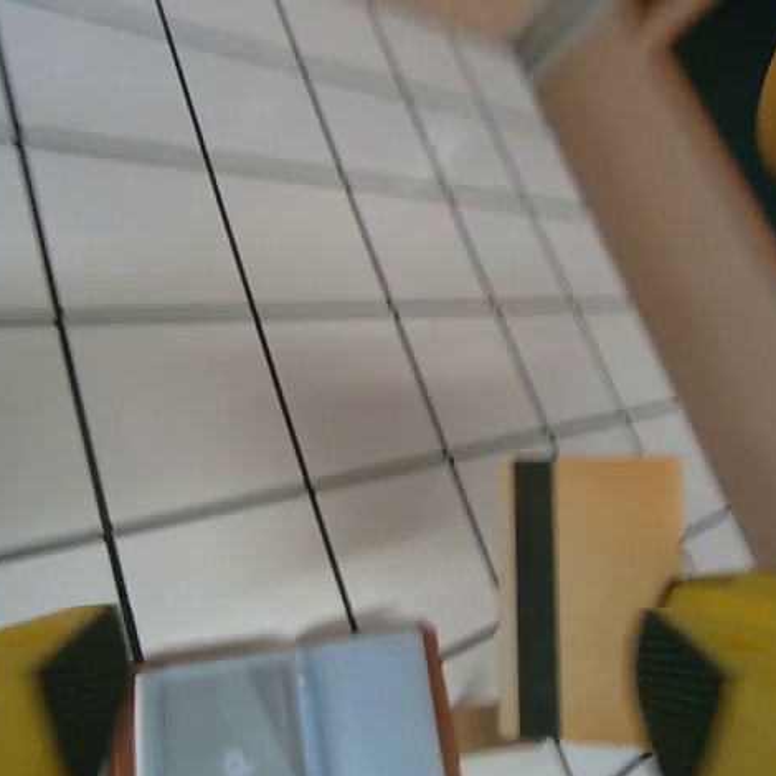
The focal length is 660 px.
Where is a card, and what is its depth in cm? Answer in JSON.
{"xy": [590, 596], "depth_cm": 19.5}
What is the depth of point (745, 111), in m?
0.571
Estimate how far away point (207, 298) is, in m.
0.340
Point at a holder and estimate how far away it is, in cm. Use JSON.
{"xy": [284, 725], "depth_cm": 26.4}
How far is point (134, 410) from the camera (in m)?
0.293
